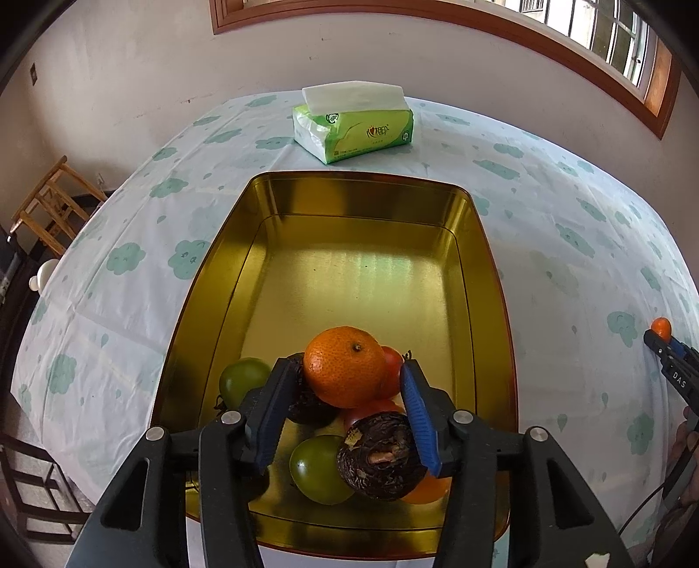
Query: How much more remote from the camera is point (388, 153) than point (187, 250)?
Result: 8.5 centimetres
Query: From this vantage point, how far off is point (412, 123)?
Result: 29.1 centimetres
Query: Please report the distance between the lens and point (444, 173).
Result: 28.2 centimetres
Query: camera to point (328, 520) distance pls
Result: 11.4 centimetres
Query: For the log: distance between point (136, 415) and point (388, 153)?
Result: 37.7 centimetres
